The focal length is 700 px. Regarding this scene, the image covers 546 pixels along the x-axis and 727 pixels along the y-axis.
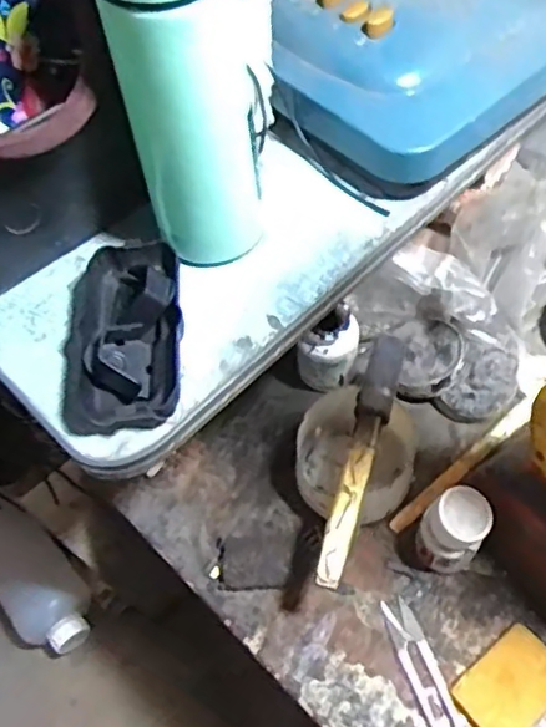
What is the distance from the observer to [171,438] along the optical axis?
375 mm

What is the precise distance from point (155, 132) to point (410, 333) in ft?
1.016

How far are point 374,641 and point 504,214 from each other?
1.126 feet

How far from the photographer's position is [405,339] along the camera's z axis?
1.944 ft

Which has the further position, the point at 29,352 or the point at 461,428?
the point at 461,428

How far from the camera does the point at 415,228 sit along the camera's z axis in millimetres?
440

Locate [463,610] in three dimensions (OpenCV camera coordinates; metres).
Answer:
(0.137, 0.178, 0.495)

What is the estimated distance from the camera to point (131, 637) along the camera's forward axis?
0.894m

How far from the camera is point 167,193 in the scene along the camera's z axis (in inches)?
15.77

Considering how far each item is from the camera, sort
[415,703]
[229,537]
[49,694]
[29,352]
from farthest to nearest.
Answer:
[49,694], [229,537], [415,703], [29,352]

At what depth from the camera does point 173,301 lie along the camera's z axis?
0.384 meters

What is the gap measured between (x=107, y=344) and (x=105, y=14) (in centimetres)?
15.7

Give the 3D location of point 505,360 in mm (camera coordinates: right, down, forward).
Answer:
(196, -3, 580)

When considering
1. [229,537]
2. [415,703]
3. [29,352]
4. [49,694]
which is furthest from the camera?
[49,694]

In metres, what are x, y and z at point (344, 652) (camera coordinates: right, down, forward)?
(0.050, 0.203, 0.487)

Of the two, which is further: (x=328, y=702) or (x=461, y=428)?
(x=461, y=428)

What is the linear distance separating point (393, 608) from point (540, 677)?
0.106 m

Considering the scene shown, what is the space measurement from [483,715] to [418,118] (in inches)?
15.28

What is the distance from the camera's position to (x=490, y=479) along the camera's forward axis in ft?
1.571

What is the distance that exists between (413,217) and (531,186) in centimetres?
17.1

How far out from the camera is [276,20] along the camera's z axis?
1.446 feet

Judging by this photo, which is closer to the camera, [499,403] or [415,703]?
[415,703]

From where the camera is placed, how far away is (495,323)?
0.581 meters
